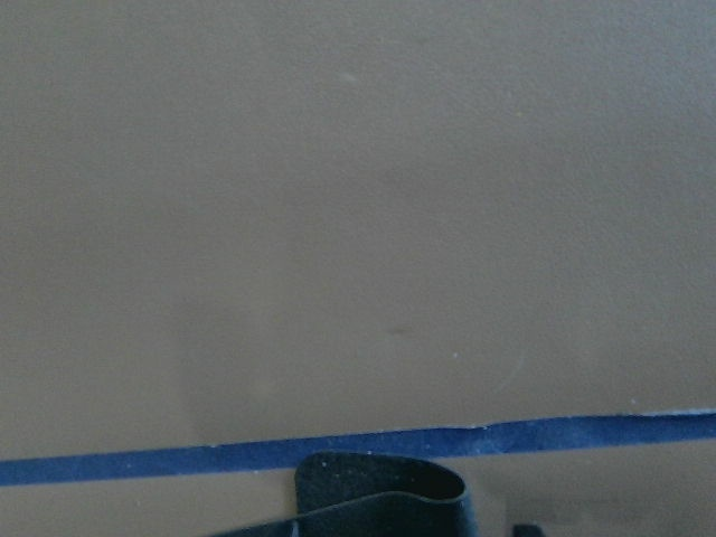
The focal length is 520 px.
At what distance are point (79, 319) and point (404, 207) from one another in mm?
115

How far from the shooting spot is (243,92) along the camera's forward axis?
0.151 metres

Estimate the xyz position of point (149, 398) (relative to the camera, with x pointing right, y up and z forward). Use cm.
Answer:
(-7.1, -4.5, 17.4)

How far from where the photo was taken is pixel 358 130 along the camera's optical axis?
0.147 m

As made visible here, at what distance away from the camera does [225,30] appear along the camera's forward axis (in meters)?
0.149

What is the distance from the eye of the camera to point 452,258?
0.486 feet

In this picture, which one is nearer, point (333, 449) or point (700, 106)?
point (700, 106)

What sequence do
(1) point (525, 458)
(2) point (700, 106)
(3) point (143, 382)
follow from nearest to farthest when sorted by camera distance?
(2) point (700, 106), (1) point (525, 458), (3) point (143, 382)

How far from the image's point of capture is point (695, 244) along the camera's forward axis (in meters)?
0.136

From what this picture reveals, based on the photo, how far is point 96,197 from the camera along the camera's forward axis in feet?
0.541

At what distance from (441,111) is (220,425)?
12.1 cm

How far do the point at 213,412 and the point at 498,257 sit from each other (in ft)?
0.342

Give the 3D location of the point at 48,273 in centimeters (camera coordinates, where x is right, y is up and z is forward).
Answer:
(-10.4, -0.2, 17.3)

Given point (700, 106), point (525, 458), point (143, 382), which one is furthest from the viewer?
point (143, 382)

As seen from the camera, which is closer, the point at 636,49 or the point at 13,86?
the point at 636,49

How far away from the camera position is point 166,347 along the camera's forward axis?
0.170 metres

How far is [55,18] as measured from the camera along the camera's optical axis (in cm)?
15.7

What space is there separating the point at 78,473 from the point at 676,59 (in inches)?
8.91

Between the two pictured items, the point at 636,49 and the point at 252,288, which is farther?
the point at 252,288

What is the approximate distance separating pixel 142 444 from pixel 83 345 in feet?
0.130

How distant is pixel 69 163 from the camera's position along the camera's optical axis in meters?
0.165

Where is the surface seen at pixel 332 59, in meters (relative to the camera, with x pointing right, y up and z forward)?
(-0.007, 0.058, 0.145)

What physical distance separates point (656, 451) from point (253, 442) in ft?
0.398
